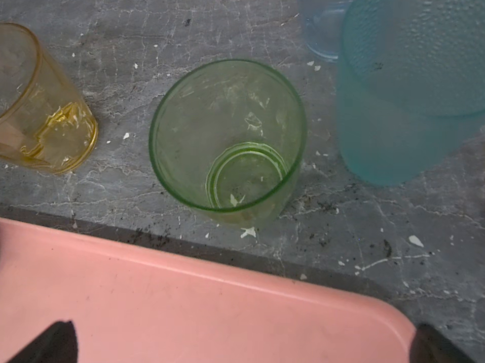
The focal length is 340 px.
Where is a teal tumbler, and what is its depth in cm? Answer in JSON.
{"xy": [441, 11], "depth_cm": 17.7}
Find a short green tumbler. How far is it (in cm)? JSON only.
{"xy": [241, 184], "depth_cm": 25.8}
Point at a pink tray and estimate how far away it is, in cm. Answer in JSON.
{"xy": [224, 355], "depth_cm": 21.4}
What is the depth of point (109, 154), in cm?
28.9
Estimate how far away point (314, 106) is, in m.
0.277
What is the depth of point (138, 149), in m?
0.287
